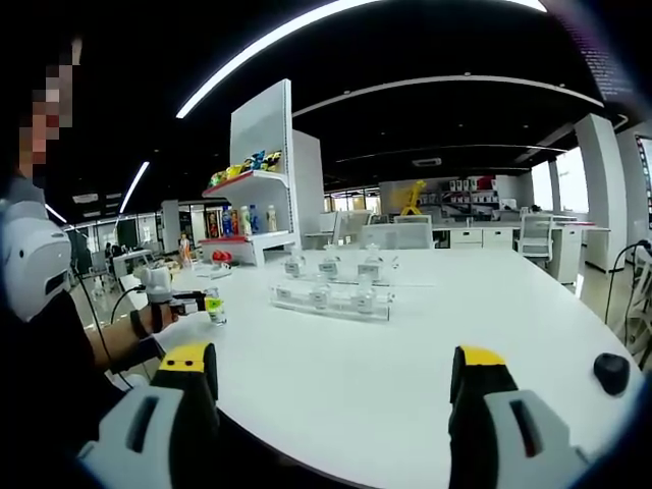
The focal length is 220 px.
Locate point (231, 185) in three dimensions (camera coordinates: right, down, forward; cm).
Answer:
(-67.5, -39.6, 126.3)

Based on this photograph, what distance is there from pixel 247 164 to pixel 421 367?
130.1 centimetres

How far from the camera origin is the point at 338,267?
0.548 meters

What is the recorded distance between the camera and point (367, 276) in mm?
492

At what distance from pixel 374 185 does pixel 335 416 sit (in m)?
6.218

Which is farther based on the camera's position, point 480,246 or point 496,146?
point 496,146

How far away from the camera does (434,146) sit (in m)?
4.336

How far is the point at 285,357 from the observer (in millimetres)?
340

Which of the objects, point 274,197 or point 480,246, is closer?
point 274,197

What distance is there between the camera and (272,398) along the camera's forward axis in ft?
0.766

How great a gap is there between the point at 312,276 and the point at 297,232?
2.963 ft

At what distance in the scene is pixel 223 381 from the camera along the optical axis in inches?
10.20

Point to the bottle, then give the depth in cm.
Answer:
(215, 307), 43.2 cm

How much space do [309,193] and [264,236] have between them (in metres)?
2.505

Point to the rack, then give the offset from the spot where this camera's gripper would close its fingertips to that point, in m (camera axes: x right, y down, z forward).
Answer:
(332, 295), offset (-0.015, 0.064, 0.378)

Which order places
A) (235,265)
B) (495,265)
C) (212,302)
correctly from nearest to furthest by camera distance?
(212,302)
(495,265)
(235,265)

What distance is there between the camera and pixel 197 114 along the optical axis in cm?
236.9

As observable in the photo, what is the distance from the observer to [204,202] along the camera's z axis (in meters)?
6.023

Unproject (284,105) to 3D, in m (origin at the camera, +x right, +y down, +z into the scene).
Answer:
(-0.357, -1.014, 1.281)
